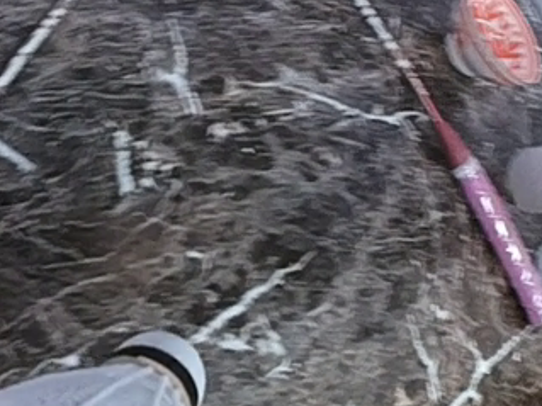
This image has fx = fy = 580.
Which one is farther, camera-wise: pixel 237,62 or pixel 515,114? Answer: Pixel 515,114, by depth.
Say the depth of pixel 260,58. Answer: The camera is 0.402 metres from pixel 260,58.
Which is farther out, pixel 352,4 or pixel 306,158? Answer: Pixel 352,4 is more distant.
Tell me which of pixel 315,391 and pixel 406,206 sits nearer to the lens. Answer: Pixel 315,391 is nearer the lens.
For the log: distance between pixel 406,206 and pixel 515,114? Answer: My estimate is 0.249 metres.
